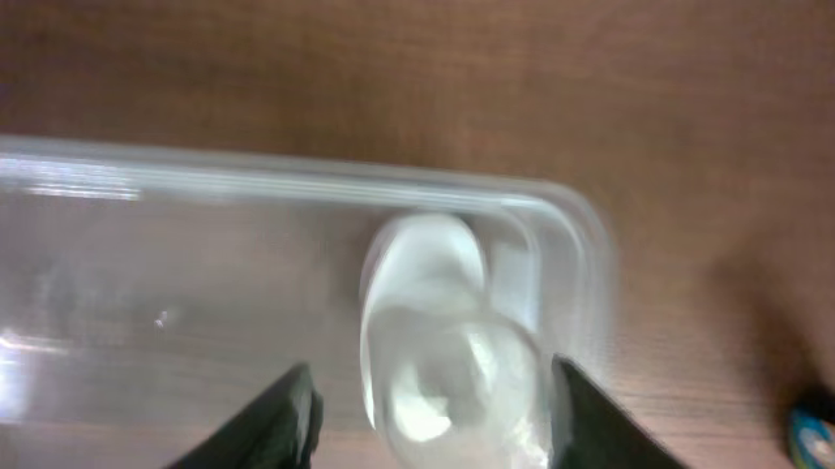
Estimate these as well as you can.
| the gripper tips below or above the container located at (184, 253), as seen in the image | Below. |
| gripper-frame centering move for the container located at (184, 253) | Left by 111 millimeters, down by 22 millimeters. |
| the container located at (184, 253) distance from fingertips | 157 millimeters. |
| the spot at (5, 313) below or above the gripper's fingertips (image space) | Above. |
